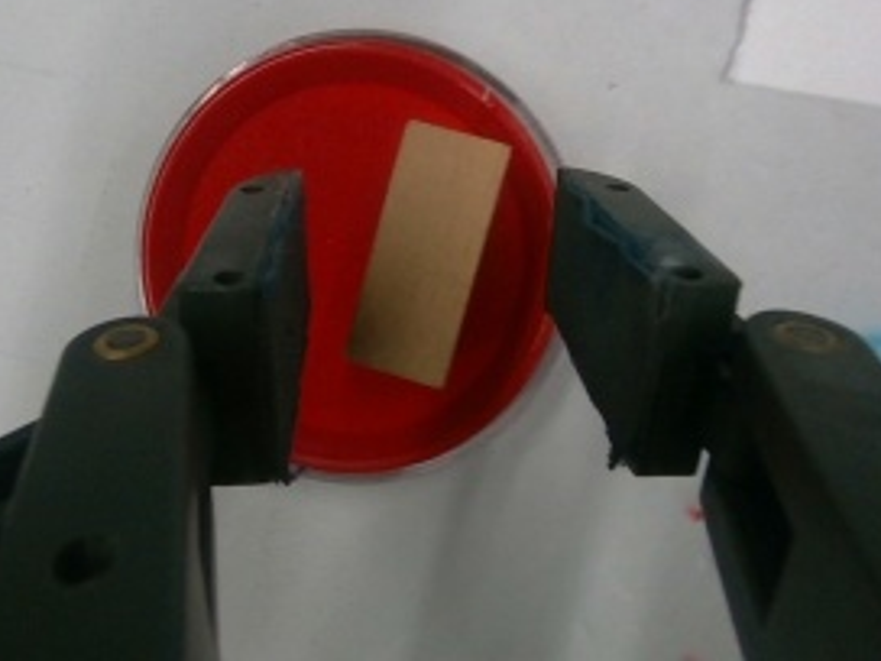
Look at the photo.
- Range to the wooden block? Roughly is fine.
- About 10 cm.
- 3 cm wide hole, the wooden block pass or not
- Yes.
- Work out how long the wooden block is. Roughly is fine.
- About 3 cm.
